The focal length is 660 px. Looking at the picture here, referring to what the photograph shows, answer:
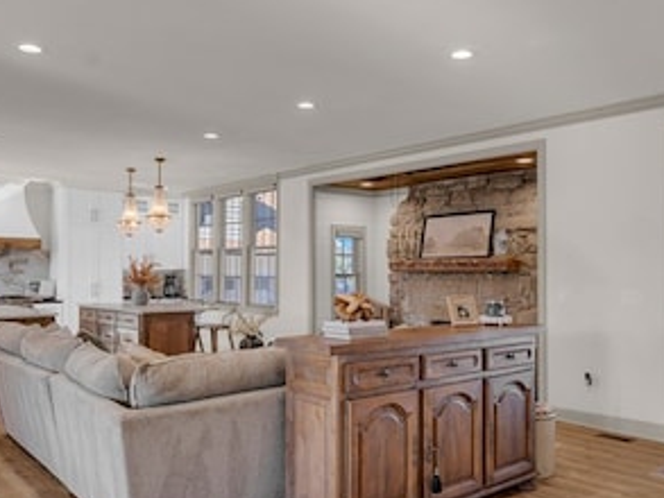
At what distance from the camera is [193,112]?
219 inches

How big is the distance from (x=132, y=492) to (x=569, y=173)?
4262 millimetres

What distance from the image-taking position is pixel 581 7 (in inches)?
131

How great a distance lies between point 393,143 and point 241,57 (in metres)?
2.97

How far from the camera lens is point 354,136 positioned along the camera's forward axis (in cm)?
657

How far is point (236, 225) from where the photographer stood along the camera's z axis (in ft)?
33.2

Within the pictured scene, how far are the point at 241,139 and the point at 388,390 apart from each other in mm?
4291

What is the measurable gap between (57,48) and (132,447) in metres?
2.48

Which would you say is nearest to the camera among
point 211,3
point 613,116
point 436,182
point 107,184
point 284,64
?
point 211,3

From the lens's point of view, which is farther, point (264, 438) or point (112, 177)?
point (112, 177)

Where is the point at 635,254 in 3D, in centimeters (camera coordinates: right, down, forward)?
(235, 5, 509)

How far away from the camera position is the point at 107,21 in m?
3.52

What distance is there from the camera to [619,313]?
17.0 feet

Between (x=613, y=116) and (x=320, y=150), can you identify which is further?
(x=320, y=150)

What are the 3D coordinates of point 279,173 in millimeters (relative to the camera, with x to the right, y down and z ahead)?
(-706, -1027, 8905)

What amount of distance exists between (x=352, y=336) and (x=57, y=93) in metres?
3.27

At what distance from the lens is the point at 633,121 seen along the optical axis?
5.12m

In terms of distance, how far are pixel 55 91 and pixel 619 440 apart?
16.5 ft

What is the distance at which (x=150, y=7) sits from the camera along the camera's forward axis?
10.9ft

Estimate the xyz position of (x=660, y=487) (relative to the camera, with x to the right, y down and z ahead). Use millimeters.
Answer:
(1965, 1430, 3917)

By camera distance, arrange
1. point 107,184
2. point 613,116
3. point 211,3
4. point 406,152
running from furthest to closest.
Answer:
1. point 107,184
2. point 406,152
3. point 613,116
4. point 211,3

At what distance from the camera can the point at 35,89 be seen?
4860 mm

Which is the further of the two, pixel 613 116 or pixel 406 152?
pixel 406 152
